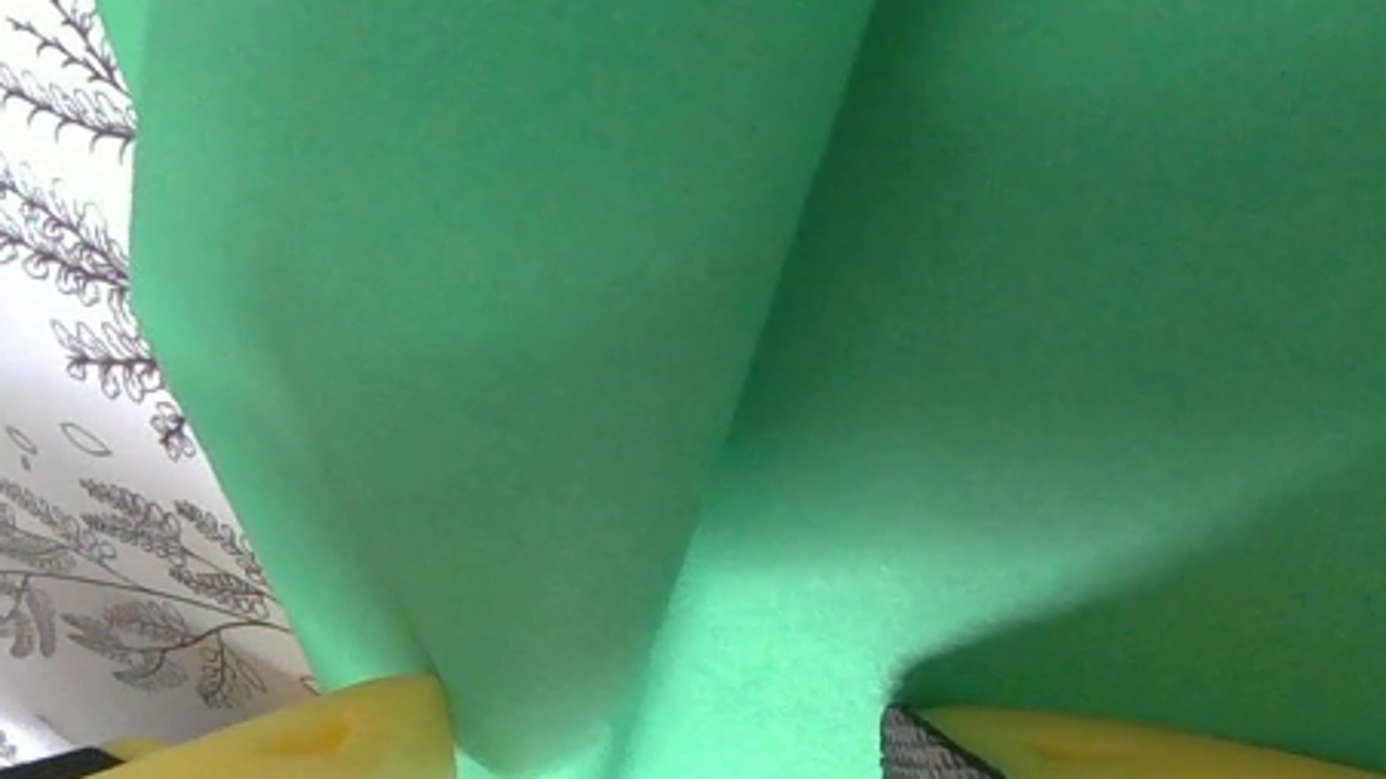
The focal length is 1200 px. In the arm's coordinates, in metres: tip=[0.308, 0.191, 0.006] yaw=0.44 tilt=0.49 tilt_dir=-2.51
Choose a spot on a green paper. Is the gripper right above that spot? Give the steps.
Green paper: at (1179, 357)
Going straight down, the gripper lands at: (708, 722)
Error right in the picture ≈ 0.028 m
Error up in the picture ≈ 0.042 m
Picture right, in the arm's axes = (cos(yaw), sin(yaw)) = (cos(0.44), sin(0.44)) = (0.905, 0.426)
Picture up, in the arm's axes = (-sin(yaw), cos(yaw)) = (-0.426, 0.905)
Move = error right × picture right + error up × picture up = 0.028 × (0.905, 0.426) + 0.042 × (-0.426, 0.905) = (0.007, 0.050) m
Goal = tip + move = (0.308, 0.191) + (0.007, 0.050) = (0.315, 0.241) m
Distance to move = √(0.007² + 0.050²) = 0.050 m
Lined up (within 0.02 m)? 0.050 ≥ 0.02, so no
